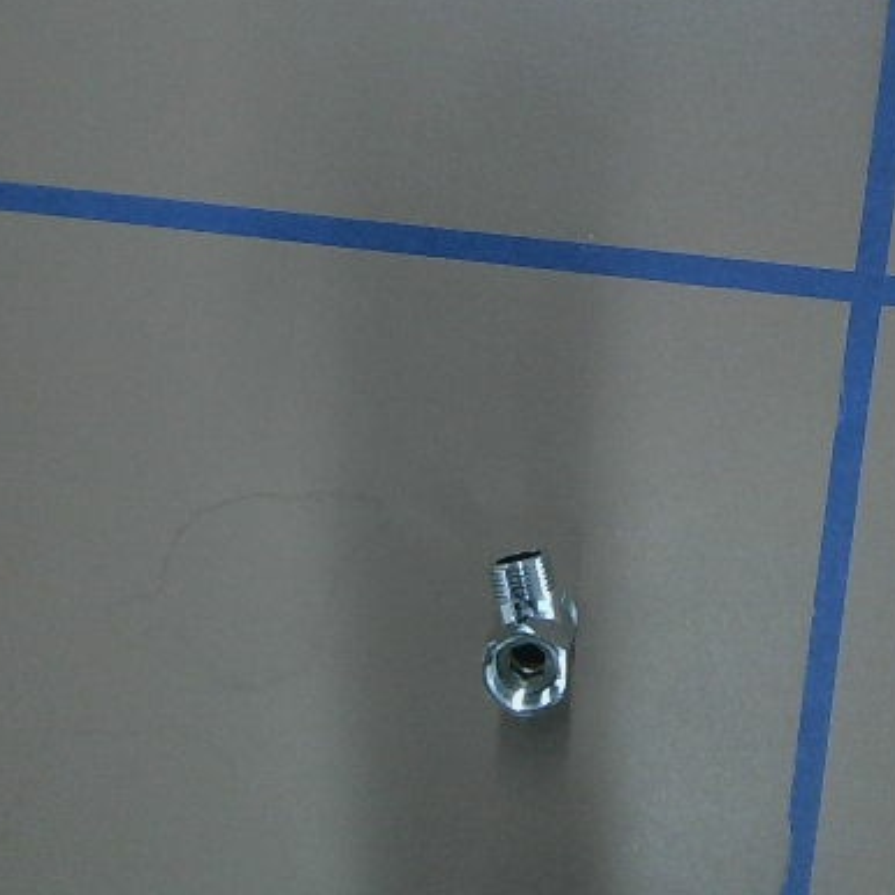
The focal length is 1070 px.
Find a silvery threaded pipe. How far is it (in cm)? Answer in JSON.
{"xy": [529, 652], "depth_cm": 32.9}
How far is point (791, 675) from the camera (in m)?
0.360
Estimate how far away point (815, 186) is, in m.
0.354
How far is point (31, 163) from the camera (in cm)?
37.6
